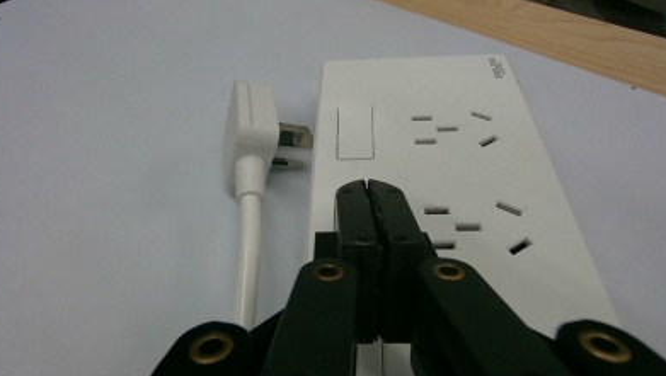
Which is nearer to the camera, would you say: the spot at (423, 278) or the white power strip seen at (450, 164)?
spot at (423, 278)
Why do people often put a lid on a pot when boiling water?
A lid traps heat, so the water boils faster.
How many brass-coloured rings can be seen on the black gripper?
There are four brass-coloured rings on the gripper.
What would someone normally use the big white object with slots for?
It is used to power several electrical devices from one wall outlet.
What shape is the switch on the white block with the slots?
Rectangular
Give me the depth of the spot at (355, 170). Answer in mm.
133
